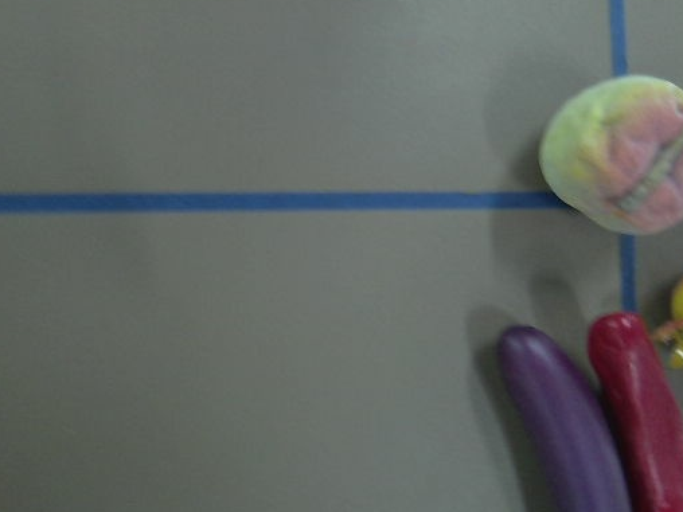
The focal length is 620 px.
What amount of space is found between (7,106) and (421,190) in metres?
0.220

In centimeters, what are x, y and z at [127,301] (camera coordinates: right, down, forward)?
(-11.0, 2.3, 31.5)

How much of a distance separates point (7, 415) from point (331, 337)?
169 mm

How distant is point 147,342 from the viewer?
12.45 inches

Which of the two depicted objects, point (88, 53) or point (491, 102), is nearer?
point (88, 53)

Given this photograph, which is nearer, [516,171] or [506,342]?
[506,342]

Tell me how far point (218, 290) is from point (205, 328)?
21mm

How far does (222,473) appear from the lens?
321 millimetres

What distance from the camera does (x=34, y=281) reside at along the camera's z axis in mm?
306

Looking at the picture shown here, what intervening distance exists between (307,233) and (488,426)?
0.490 ft

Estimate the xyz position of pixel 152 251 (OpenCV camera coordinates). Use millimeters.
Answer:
(-98, -2, 319)

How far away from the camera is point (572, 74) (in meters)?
0.372

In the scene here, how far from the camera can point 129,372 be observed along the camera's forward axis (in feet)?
1.030

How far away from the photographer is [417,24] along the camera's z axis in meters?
0.354

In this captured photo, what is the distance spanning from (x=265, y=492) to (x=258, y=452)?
2.2 cm

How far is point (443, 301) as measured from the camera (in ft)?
1.152

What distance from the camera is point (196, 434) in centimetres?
32.0

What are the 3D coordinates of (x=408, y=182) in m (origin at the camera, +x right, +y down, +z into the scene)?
(0.037, -0.041, 0.349)

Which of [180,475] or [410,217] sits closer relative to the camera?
[180,475]

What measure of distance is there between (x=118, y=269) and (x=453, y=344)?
0.186 m

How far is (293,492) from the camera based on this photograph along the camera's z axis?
32.9cm
